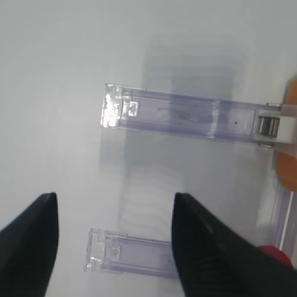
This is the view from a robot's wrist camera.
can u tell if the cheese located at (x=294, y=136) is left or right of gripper The cheese located at (x=294, y=136) lies to the gripper's right.
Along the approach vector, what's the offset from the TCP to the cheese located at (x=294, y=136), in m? Moving straight along its axis, the tool tip reaches the level of the cheese located at (x=294, y=136) after 0.105 m.
